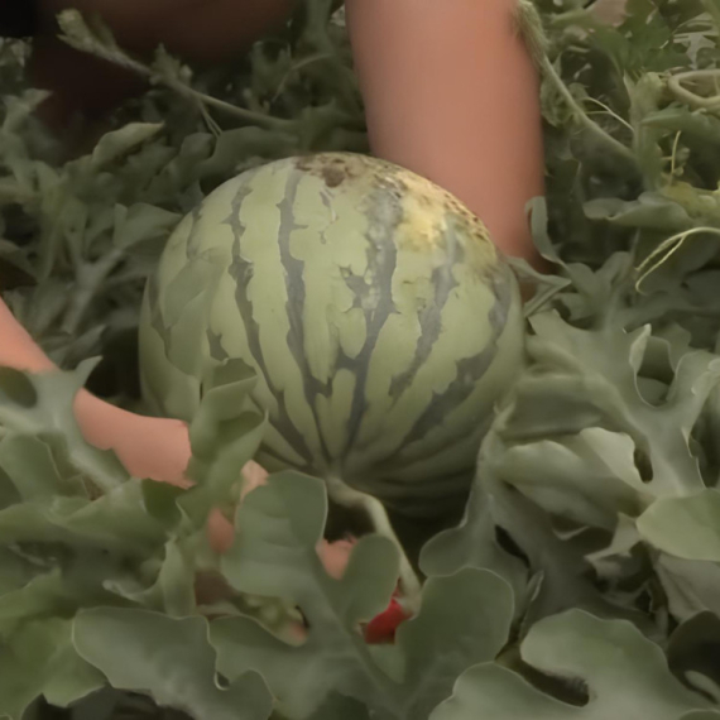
> Guess how far the watermelon @ <341, 324> is from the lens. Use m. Answer in a sentence.
The depth is 0.831 m.
> Guess how far the plant stem @ <382, 529> is from the lens. Use m. Answer in a sentence.
The depth is 0.762 m.
> Guess how far pixel <185, 605> is from the lens. Use m. Answer in a sentence.
The depth is 0.691 m.
> Guess how far pixel <473, 84> is from the lens. Use m. Answer in a sentence.
The depth is 1.016 m.
